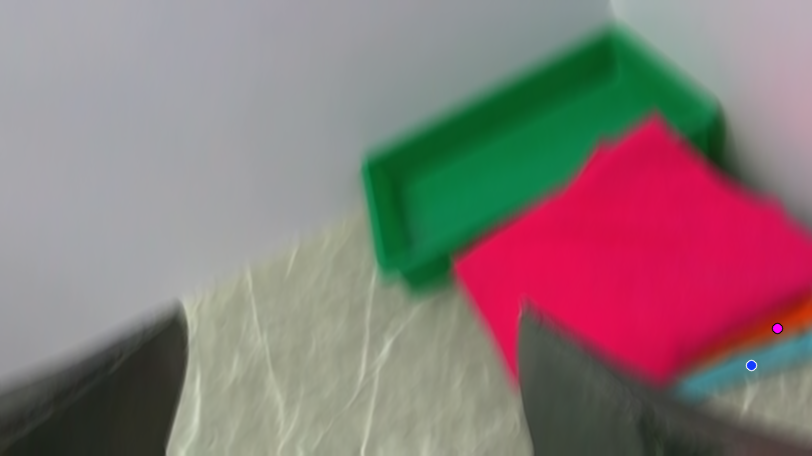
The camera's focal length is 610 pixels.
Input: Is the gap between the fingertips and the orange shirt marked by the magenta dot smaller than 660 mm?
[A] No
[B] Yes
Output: [B]
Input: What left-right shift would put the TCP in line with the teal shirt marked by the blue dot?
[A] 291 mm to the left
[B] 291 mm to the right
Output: [B]
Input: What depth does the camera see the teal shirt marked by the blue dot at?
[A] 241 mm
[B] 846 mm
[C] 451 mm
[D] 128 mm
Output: [C]
